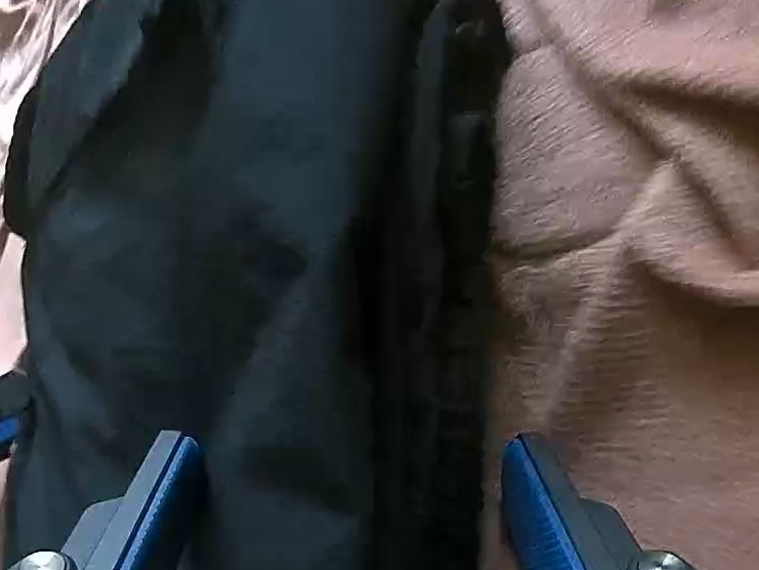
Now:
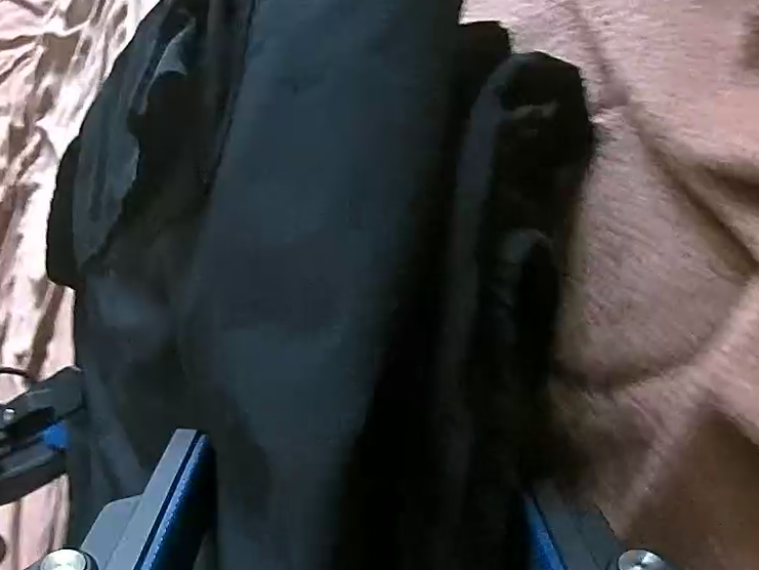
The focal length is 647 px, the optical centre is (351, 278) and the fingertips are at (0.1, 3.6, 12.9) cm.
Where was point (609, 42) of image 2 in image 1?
out of view
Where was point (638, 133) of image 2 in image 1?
[565, 63]
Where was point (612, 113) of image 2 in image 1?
[543, 50]
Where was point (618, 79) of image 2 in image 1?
[550, 24]
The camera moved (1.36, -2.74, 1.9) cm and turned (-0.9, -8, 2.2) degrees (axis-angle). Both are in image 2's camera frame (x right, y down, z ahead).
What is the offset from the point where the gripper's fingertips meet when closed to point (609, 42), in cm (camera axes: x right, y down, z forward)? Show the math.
In image 1: out of view, so can't triangulate
Estimated depth ≈ 12.4 cm
Right of the camera ≈ 5.5 cm
Down from the camera ≈ -5.1 cm
From the fingertips = (right, down, depth) - fingertips = (5.5, -5.1, 12.4) - (0.1, 3.6, 12.9) = (5.4, -8.7, -0.5) cm
Between the fingers? no
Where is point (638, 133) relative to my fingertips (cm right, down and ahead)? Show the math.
In image 1: (565, 63)
Lens distortion: too large to triangulate
Estimated depth ≈ 11.5 cm
Right of the camera ≈ 5.6 cm
Down from the camera ≈ -2.8 cm
From the fingertips = (right, down, depth) - fingertips = (5.6, -2.8, 11.5) - (0.1, 3.6, 12.9) = (5.5, -6.4, -1.4) cm
Between the fingers? no
